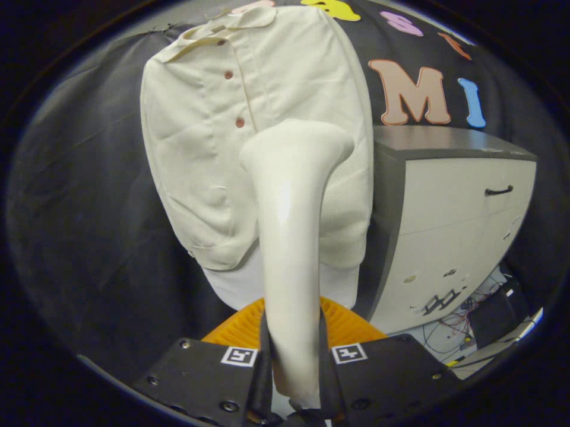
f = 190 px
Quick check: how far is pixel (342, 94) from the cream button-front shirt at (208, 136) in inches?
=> Roughly 3.9 inches.
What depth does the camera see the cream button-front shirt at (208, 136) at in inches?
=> Roughly 4.9 inches.
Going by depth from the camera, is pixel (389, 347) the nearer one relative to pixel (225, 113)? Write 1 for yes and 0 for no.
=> 1
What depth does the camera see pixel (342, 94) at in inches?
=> Roughly 4.2 inches.
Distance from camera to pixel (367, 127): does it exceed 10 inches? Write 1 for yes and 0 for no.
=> 0
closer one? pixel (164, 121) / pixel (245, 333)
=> Pixel (245, 333).
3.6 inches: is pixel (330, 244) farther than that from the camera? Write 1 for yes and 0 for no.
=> 1
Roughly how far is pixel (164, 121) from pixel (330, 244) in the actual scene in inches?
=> Roughly 7.2 inches.
